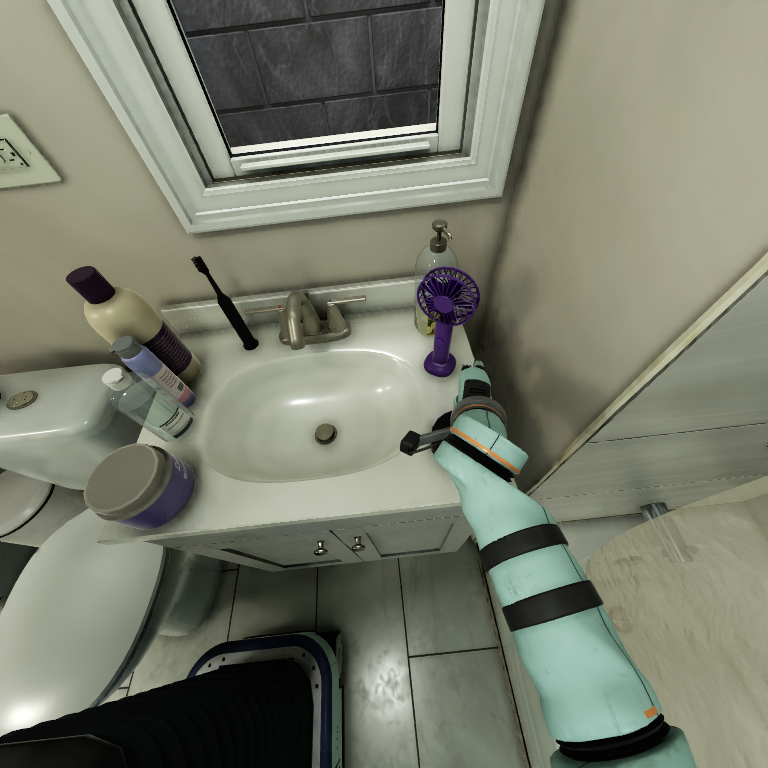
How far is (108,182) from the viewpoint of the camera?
496 mm

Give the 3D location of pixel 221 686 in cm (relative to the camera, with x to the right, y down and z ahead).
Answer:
(-28.5, 53.1, 55.2)

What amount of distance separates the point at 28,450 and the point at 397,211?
0.95 metres

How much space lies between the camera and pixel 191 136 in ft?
1.53

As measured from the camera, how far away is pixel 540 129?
1.510ft

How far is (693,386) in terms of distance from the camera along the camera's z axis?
12.94 inches

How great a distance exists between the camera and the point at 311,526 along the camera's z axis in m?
0.58

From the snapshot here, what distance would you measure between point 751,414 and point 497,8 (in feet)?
1.95

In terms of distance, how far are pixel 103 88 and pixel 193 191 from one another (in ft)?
0.44

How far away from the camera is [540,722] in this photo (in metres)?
0.76

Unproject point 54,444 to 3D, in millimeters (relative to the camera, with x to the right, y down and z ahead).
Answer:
(-723, 133, 691)

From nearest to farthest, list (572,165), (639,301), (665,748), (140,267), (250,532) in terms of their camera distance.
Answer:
(665,748)
(639,301)
(572,165)
(250,532)
(140,267)

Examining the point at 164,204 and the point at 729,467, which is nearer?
the point at 164,204

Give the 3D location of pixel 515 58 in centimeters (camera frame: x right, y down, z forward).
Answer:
(17.2, -42.6, 41.2)

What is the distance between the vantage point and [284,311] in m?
0.63

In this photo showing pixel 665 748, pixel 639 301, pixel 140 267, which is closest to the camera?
pixel 665 748

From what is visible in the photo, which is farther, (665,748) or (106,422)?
(106,422)

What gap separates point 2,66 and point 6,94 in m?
0.03

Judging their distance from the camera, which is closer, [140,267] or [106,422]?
[140,267]

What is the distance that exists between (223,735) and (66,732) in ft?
0.64

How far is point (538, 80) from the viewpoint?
44.3cm

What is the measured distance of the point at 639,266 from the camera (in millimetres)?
316

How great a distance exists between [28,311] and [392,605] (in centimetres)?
129.2
